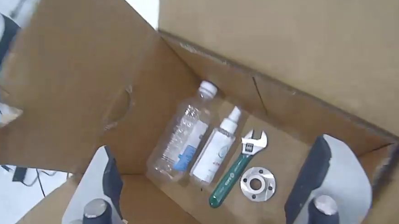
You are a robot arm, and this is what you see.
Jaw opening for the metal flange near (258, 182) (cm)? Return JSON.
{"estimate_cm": 6}

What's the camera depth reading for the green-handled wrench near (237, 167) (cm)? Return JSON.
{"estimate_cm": 36}

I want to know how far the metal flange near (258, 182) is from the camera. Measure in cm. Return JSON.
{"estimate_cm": 35}

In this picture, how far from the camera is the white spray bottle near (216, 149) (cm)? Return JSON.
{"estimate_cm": 35}

